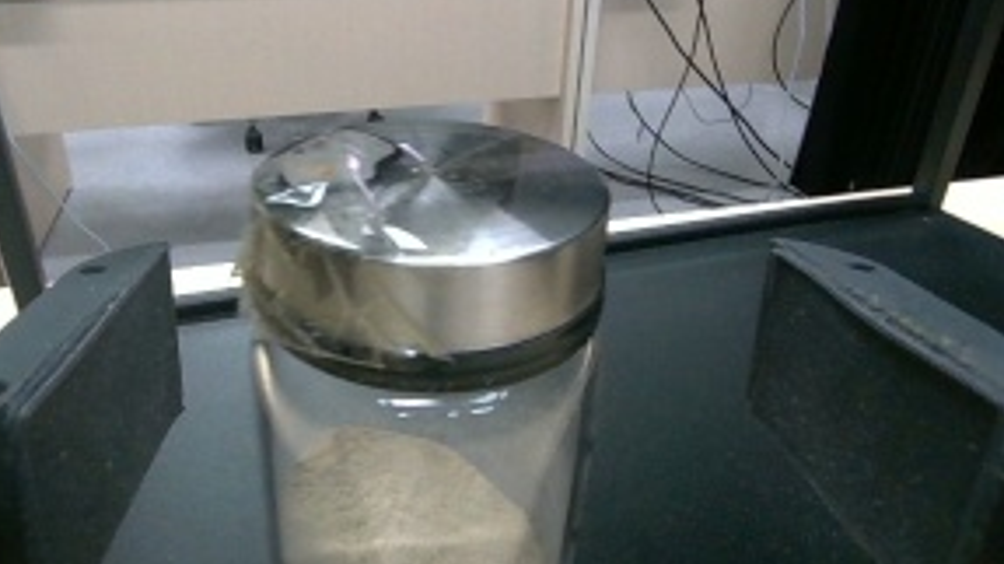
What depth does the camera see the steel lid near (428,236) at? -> Approx. 0.099 m
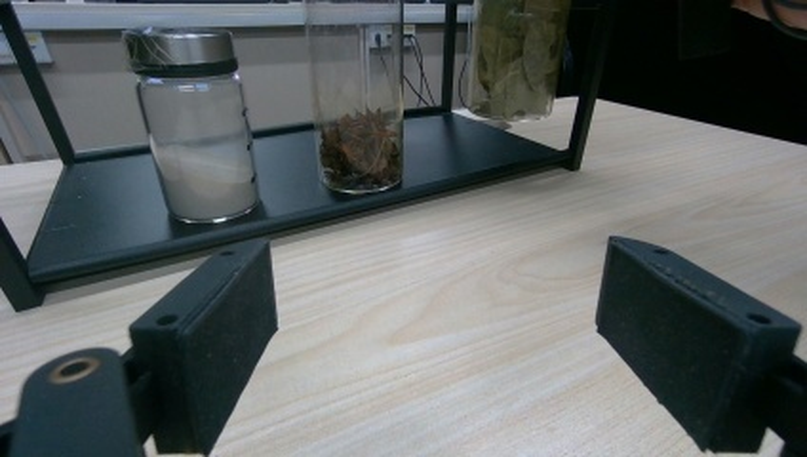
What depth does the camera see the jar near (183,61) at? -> Approx. 0.213 m
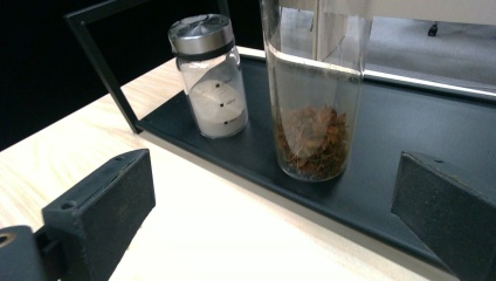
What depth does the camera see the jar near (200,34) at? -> Approx. 0.202 m
